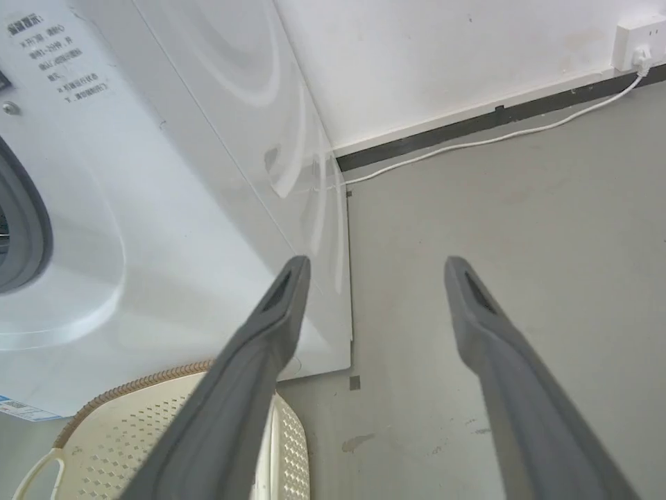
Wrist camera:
the spot at column 260, row 94 compared to the spot at column 510, row 349, nearer: The spot at column 510, row 349.
the spot at column 590, row 27 compared to the spot at column 87, row 306, nearer: The spot at column 87, row 306.
the spot at column 644, row 206 compared to the spot at column 198, row 120, nearer: The spot at column 198, row 120.
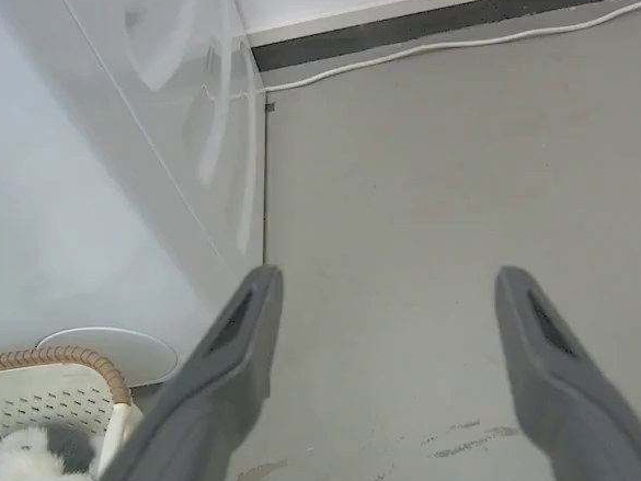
the spot at column 499, row 469 compared to the spot at column 346, row 231, nearer: The spot at column 499, row 469.
the spot at column 355, row 240 compared to the spot at column 290, row 392, nearer: The spot at column 290, row 392.
the spot at column 573, row 263 compared to the spot at column 155, row 265, nearer: The spot at column 155, row 265.
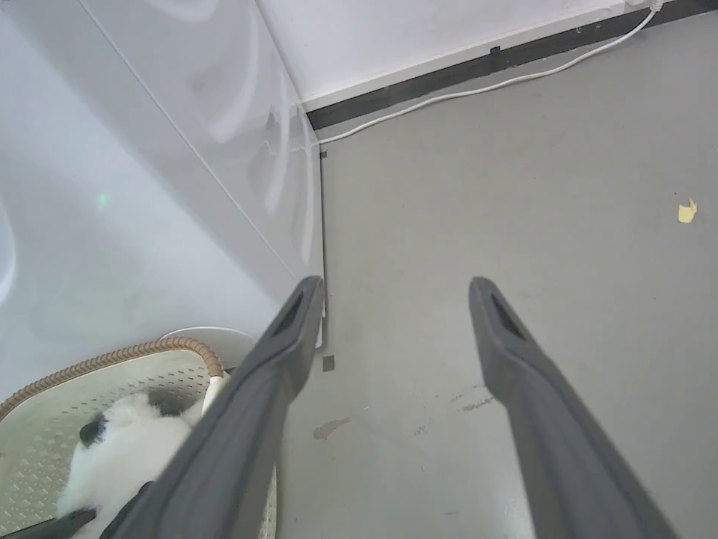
the spot at column 522, row 119 compared to the spot at column 474, row 415, nearer: The spot at column 474, row 415.
the spot at column 291, row 259 compared to the spot at column 280, row 403, nearer: The spot at column 280, row 403.
